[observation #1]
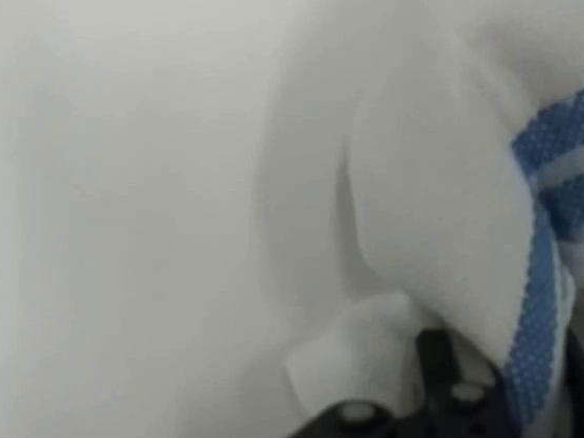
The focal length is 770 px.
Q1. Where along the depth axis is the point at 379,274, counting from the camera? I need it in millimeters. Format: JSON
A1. {"estimate_mm": 166}

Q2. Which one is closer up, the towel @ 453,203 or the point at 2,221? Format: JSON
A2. {"estimate": "towel @ 453,203"}

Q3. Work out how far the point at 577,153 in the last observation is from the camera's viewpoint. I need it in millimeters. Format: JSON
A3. {"estimate_mm": 151}

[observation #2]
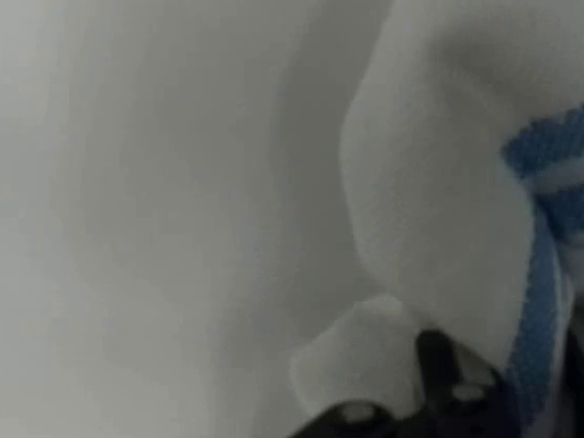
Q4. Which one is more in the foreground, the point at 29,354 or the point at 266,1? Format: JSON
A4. {"estimate": "point at 266,1"}

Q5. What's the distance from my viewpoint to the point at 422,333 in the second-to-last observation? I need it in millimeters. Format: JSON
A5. {"estimate_mm": 156}

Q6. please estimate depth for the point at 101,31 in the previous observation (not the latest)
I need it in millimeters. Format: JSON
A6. {"estimate_mm": 187}

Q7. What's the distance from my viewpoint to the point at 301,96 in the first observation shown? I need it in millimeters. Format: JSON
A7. {"estimate_mm": 179}

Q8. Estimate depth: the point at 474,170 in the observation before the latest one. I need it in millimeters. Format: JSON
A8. {"estimate_mm": 154}

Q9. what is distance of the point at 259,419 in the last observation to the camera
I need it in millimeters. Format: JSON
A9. {"estimate_mm": 200}

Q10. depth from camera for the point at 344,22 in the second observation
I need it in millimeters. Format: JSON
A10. {"estimate_mm": 161}

